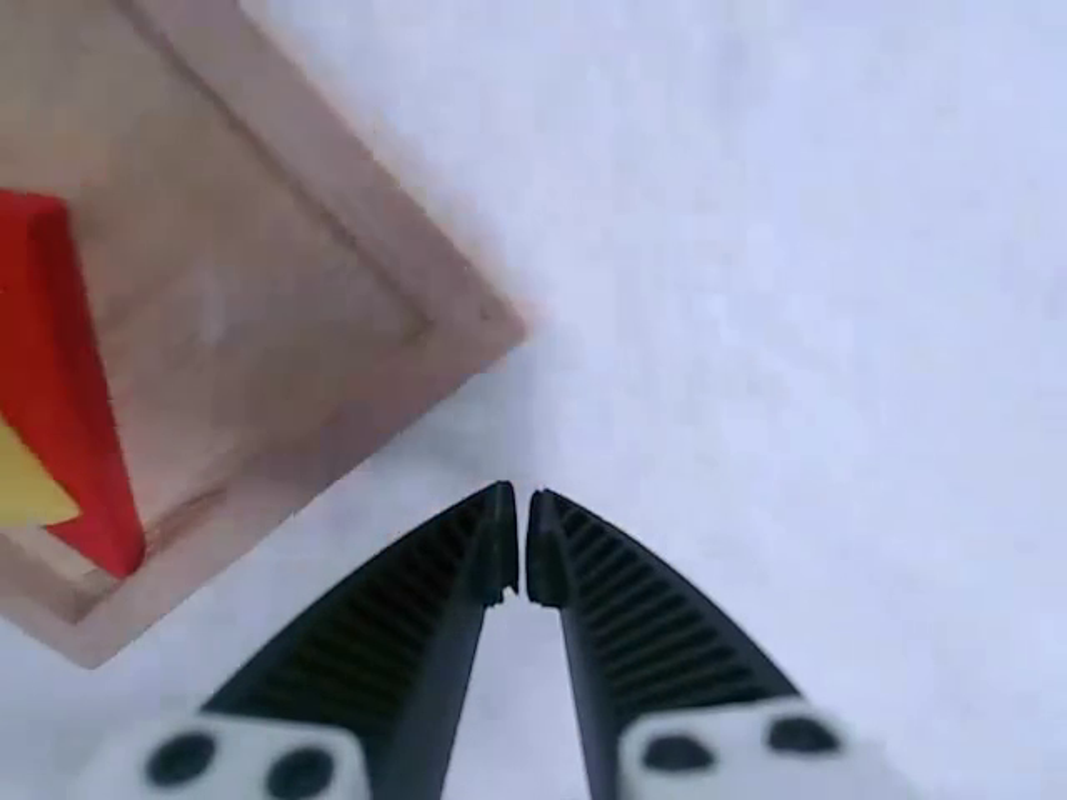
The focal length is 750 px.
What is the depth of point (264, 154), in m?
0.105
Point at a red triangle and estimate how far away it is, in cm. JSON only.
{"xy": [54, 384], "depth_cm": 12.0}
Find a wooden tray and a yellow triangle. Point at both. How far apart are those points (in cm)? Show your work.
Wooden tray: pixel (287, 312), depth ≈ 11.8 cm
Yellow triangle: pixel (30, 499), depth ≈ 13.2 cm
Gap across the image ≈ 5.9 cm
Depth gap = 13.2 − 11.8 = 1.4 cm
Total distance = √(gap across the image² + depth gap²) = √(5.9² + 1.4²) = 6.1 cm
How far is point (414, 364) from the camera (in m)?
0.123
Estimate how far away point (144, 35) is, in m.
0.098
